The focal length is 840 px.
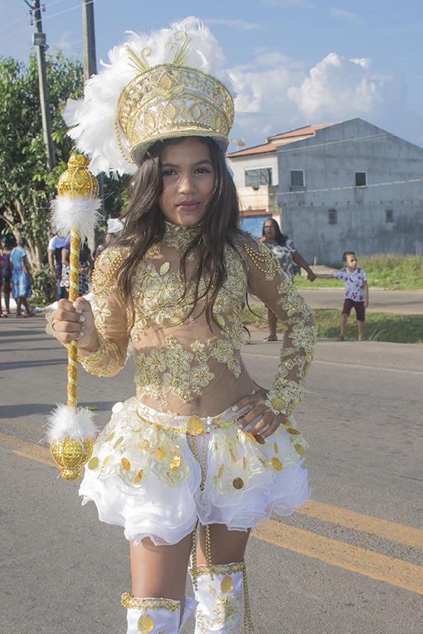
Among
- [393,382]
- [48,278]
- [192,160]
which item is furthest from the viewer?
[48,278]

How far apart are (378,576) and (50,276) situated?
18.2 m

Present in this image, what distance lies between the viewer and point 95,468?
2.45 metres

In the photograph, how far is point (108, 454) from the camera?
2435 millimetres

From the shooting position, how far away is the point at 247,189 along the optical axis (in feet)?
155

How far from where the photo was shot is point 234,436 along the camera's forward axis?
245 cm

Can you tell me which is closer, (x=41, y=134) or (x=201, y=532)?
(x=201, y=532)

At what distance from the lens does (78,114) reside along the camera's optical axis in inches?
107

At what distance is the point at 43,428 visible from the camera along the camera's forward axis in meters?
7.06

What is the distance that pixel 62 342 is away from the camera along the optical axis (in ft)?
8.04

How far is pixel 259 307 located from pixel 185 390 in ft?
45.8

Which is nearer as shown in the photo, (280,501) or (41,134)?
(280,501)

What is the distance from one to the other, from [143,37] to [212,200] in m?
0.56

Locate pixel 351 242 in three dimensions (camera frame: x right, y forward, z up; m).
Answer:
(7.99, 48.15, 4.22)

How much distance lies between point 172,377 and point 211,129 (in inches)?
28.6

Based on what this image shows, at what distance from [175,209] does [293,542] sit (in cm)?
238

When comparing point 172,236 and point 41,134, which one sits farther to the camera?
point 41,134

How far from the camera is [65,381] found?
30.3 ft

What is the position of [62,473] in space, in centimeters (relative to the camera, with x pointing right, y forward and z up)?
(-46, 255, -48)

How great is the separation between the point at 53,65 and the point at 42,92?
11.9ft

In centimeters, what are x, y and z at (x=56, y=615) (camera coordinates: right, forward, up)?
(-66, 355, -128)

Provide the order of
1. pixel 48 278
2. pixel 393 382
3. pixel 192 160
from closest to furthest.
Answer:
pixel 192 160
pixel 393 382
pixel 48 278

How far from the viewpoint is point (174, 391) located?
2.45 meters
